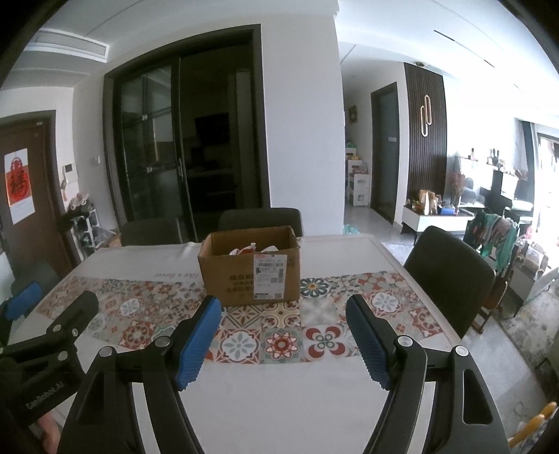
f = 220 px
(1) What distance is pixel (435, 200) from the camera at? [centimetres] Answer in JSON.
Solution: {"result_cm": 209.4}
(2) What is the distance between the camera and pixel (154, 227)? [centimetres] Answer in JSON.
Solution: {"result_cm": 92.6}
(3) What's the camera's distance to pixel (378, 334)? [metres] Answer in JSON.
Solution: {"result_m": 0.080}
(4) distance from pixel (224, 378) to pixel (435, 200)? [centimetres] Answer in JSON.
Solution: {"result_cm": 271.9}
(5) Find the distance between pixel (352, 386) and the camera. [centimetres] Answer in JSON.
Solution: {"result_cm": 31.0}
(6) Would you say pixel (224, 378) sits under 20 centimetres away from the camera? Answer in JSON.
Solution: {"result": false}
